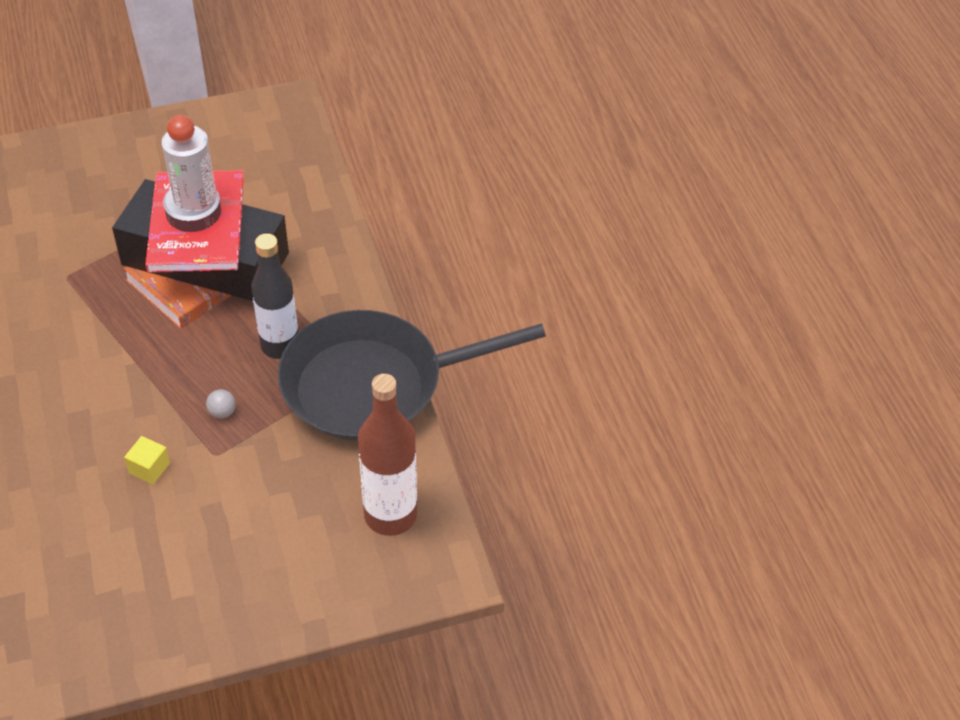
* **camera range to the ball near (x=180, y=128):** 2.14 meters
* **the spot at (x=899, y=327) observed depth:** 3.37 meters
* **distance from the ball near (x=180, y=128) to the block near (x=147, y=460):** 0.48 meters
